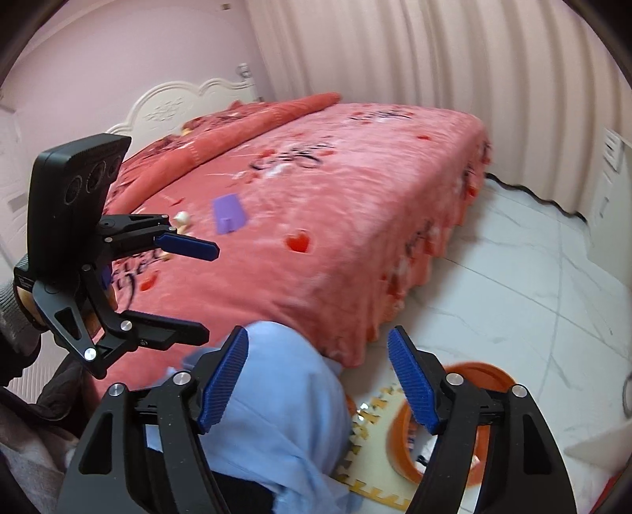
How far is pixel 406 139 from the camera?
2.094ft

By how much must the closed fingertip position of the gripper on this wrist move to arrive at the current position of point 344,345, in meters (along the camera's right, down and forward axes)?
(0.060, 0.125, 0.362)

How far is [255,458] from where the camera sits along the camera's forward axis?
163mm

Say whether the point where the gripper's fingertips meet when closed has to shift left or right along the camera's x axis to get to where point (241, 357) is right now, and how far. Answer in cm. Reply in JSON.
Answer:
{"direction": "left", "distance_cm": 3.6}

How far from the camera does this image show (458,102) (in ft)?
3.526

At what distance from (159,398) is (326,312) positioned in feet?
1.135

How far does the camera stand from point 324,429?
10.27 inches

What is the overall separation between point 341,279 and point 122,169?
2105mm

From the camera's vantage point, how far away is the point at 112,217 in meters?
0.163

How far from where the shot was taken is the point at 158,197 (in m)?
0.845

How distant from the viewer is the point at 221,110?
6.262 feet

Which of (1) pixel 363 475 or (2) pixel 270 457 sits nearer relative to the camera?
(2) pixel 270 457

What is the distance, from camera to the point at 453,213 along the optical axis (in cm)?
75.0

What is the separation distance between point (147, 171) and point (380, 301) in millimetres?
1122

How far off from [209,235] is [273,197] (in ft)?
0.527

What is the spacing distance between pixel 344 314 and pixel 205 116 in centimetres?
225.7

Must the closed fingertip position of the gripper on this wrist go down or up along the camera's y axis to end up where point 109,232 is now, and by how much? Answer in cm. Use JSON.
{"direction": "up", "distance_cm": 6.7}

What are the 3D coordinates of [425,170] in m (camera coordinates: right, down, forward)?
(0.278, -0.247, 0.538)

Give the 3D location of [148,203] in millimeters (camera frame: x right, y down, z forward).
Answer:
(-712, -278, 842)

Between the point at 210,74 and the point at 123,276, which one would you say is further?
the point at 210,74

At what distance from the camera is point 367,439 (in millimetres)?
510

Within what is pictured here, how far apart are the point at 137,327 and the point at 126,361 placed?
26.7 cm

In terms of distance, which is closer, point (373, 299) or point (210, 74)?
point (373, 299)

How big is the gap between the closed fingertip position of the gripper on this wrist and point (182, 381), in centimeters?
7.5

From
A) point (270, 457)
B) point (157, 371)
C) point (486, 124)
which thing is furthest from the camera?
point (486, 124)

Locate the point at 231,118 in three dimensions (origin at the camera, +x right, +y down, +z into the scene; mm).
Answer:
(-600, -1078, 1443)

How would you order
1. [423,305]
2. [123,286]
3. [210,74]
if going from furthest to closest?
[210,74] → [423,305] → [123,286]
